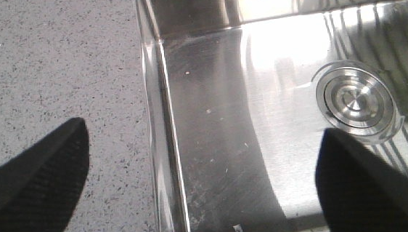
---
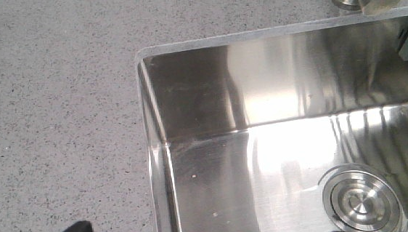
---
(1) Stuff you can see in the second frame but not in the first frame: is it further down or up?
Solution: up
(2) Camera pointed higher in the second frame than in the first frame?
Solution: yes
